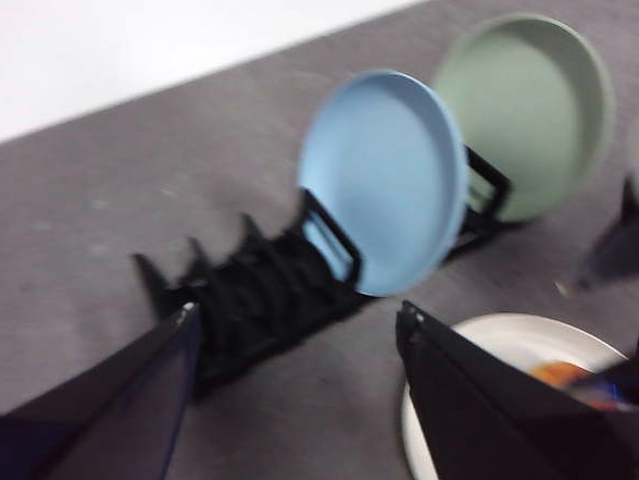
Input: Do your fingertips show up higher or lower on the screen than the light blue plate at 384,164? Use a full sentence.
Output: In the 2D image, the fingertips appear lower than the light blue plate at 384,164.
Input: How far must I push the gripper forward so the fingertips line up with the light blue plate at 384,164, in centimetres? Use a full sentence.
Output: Depth-wise, along the approach, the light blue plate at 384,164 lies in front of the fingers by 33.7 cm.
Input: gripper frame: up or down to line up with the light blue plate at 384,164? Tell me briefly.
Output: You'd move down.
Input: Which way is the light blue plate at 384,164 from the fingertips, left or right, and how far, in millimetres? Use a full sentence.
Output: The arm's lateral step to align the jaws with the light blue plate at 384,164 is 80 mm to the right.
